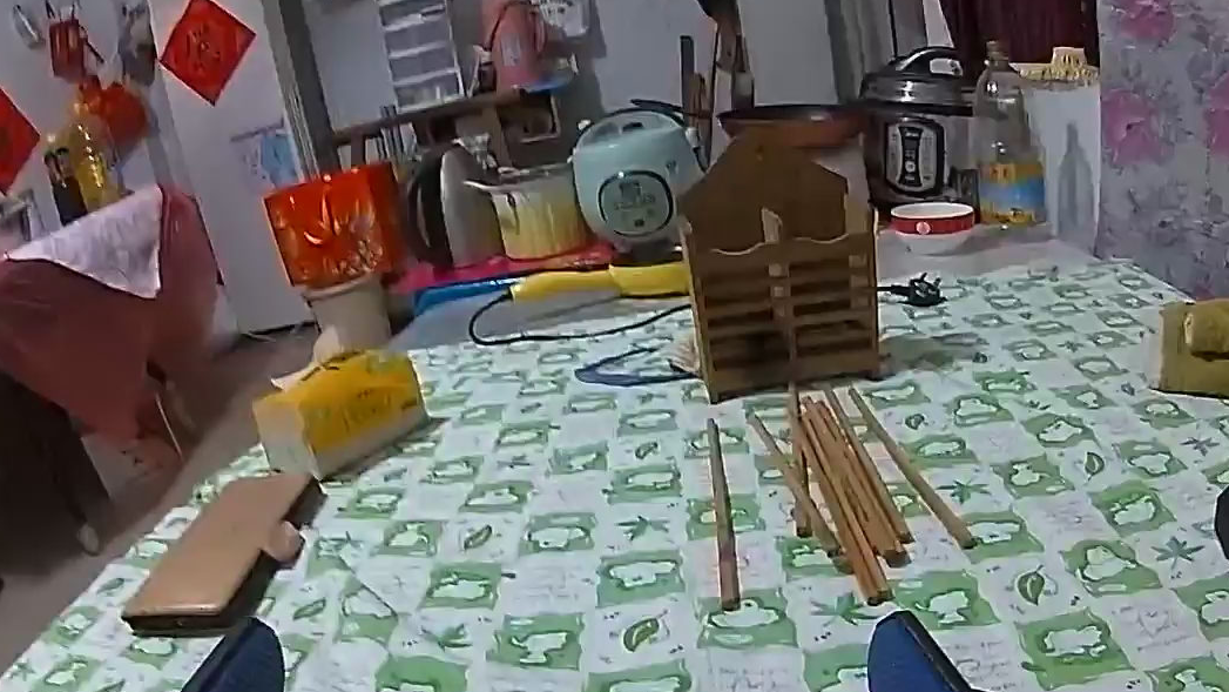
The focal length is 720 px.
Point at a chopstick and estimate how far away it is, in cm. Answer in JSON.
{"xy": [944, 512], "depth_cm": 35.1}
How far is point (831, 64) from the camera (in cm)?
221.2
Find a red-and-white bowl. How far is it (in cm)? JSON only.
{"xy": [925, 226], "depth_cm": 86.6}
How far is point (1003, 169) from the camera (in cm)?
85.6
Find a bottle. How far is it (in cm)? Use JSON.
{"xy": [1003, 136], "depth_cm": 85.5}
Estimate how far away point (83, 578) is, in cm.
143.4
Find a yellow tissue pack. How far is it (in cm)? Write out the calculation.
Location: (351, 407)
Edge pixels: (317, 366), (363, 459)
Span in pixels = √((363 - 317)² + (459 - 366)²) = 104 px
True span ≈ 8.3 cm
Depth = focal length · true span / span in pixels = 720 · 8.3 / 104 = 57.5 cm
